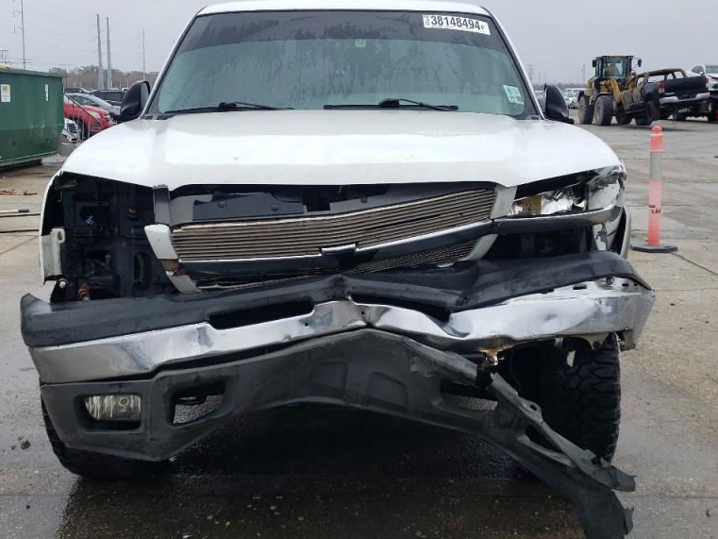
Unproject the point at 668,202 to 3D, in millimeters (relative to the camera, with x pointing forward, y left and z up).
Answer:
(13417, -4087, 884)

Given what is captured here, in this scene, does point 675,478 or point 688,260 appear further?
point 688,260

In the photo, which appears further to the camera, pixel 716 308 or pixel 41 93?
pixel 41 93

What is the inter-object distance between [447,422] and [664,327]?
12.8ft

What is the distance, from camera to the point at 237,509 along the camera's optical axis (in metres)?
3.69

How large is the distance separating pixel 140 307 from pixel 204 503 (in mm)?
1048

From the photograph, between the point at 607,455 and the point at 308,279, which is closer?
the point at 308,279

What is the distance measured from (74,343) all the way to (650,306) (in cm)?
179

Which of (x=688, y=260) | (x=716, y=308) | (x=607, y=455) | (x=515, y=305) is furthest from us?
(x=688, y=260)

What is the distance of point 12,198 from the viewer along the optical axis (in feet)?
45.7

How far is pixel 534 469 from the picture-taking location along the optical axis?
3051 mm

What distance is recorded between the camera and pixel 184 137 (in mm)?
3582

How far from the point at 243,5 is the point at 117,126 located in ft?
3.31

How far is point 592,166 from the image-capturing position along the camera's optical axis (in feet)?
11.0

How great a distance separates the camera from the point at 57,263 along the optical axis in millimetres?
3352

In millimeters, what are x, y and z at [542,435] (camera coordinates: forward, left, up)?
(2992, -544, -492)

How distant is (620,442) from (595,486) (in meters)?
1.40

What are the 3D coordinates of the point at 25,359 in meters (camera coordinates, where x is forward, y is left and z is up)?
(5.68, 1.89, -0.51)

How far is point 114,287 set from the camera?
11.0 feet

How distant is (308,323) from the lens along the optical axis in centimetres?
287

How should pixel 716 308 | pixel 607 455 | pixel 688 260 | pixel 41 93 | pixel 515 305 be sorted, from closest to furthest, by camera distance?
pixel 515 305, pixel 607 455, pixel 716 308, pixel 688 260, pixel 41 93

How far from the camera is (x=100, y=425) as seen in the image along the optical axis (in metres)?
3.15

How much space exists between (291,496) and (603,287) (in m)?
1.48
